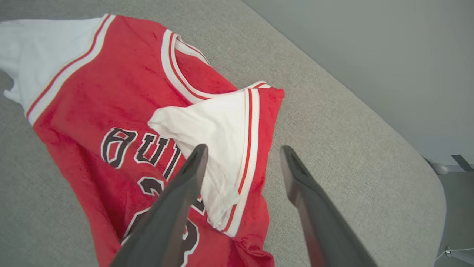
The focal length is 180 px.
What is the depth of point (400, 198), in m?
0.266
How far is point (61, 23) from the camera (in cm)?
21.1
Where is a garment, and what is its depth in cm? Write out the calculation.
Location: (101, 71)
Opposite edges: (42, 140), (271, 140)
Apparent span = 271 - 42 = 229 px
Actual span ≈ 24.1 cm
Depth = focal length * actual span / apparent span = 180 * 24.1 / 229 = 18.9 cm
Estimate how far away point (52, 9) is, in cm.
21.4
